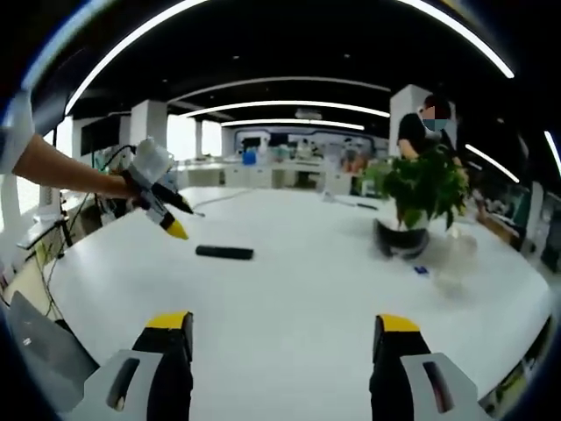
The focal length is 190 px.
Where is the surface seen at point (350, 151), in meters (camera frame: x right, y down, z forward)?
(1.227, -1.343, 3.002)

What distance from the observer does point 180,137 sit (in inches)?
156.14

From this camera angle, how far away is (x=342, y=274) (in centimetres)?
37.3

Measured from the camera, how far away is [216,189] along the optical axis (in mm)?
1132

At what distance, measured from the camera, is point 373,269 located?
386 mm

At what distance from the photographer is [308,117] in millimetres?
4391

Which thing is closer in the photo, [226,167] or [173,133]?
[226,167]

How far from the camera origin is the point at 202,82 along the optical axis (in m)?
2.62

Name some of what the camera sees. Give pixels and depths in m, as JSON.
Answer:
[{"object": "potted plant", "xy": [421, 197], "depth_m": 0.387}, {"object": "white table", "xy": [307, 289], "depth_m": 0.332}, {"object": "black remote", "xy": [224, 253], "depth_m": 0.428}]

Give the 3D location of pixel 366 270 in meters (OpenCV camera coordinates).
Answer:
(0.193, 0.103, 0.385)

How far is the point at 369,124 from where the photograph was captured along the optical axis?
4227 mm

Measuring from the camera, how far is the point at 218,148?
478.8 cm

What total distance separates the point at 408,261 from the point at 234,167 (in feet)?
8.94

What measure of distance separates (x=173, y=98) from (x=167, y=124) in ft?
2.29

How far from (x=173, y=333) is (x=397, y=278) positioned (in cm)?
42.4

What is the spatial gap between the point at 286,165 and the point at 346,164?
96.7cm

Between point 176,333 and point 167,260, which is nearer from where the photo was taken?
point 176,333

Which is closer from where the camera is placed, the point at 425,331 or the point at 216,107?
the point at 425,331
